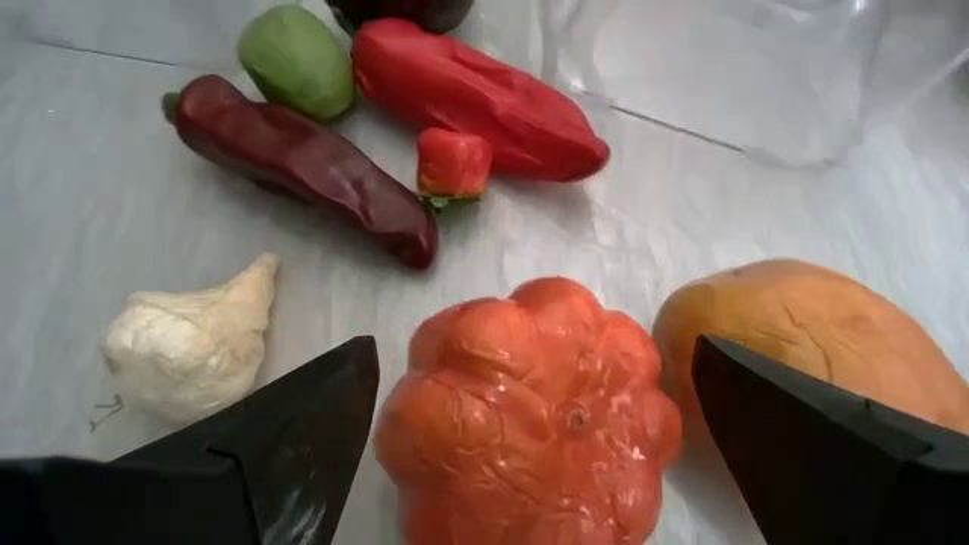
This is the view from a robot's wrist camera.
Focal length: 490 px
1. In image terms, which way, left or right, should the gripper shift to go from the red pepper @ (432,80) over to the dark maroon pepper @ (253,137)?
Left
2. If the image is split into two equal columns numbered 0 and 1 from the left, which holds the green fruit @ (294,59), column 0 or column 1?
Column 0
3. If x were measured leftward from the right edge, which of the dark maroon pepper @ (253,137) and the image centre would have the higher x, the object or the centre?
The object
